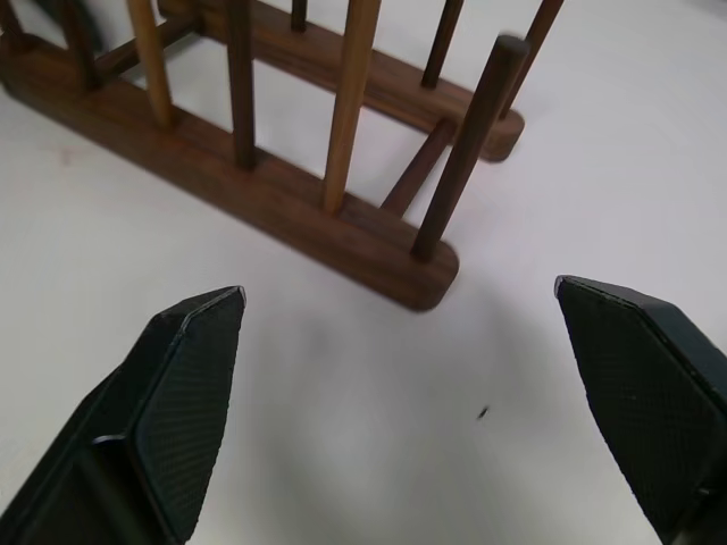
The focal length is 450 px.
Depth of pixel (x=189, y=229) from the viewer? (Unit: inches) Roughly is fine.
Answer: 7 in
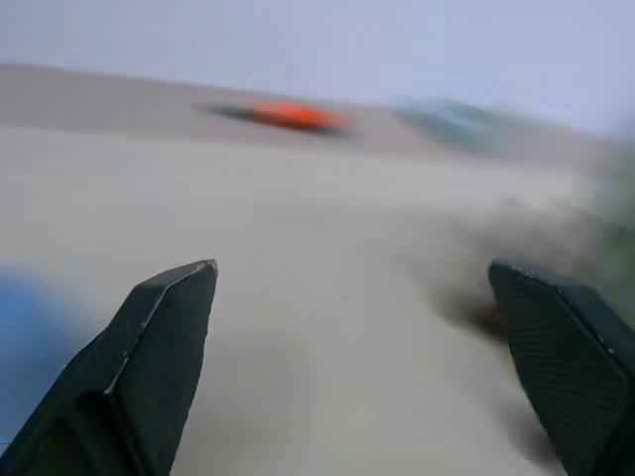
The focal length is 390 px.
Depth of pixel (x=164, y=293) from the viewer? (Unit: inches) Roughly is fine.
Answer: 3 in
